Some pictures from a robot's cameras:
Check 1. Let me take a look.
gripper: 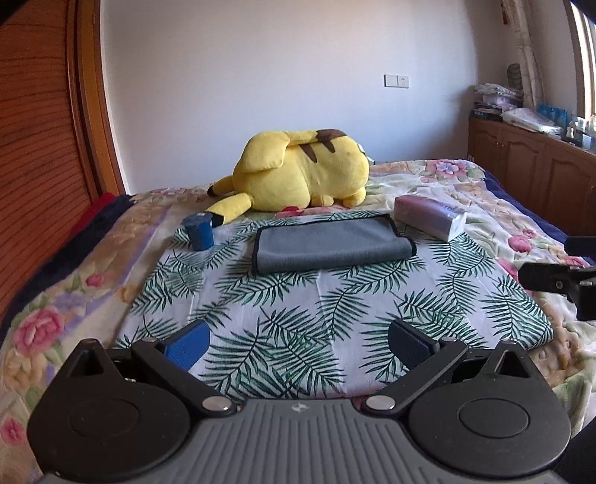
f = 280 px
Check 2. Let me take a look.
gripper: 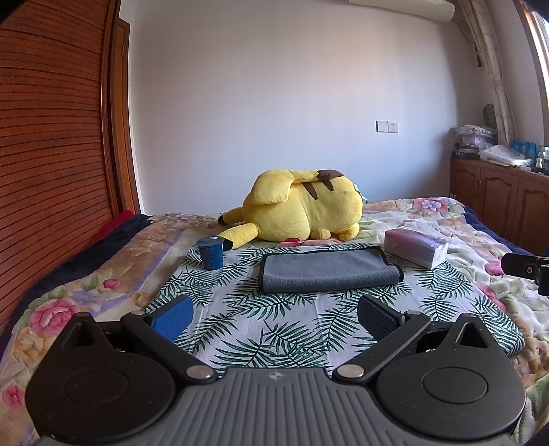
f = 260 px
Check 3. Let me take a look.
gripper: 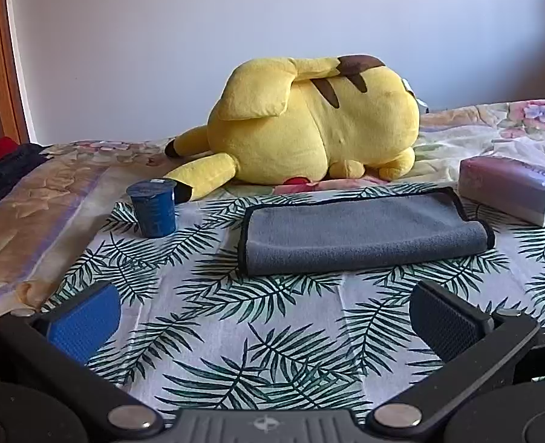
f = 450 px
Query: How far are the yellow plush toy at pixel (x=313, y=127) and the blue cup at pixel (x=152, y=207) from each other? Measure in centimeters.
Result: Looks like 30.9 cm.
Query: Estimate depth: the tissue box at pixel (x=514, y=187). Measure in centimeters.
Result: About 51.4 cm.
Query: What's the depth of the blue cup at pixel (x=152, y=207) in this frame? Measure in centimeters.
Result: It's roughly 54.2 cm from the lens.
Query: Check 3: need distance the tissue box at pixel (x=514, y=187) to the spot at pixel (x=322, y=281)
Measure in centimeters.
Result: 28.4 cm or so.
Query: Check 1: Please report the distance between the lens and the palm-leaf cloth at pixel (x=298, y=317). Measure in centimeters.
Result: Approximately 35.9 cm.
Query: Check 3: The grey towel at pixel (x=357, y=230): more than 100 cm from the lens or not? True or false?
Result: False.
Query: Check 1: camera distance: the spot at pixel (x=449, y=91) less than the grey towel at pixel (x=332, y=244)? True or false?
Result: False.
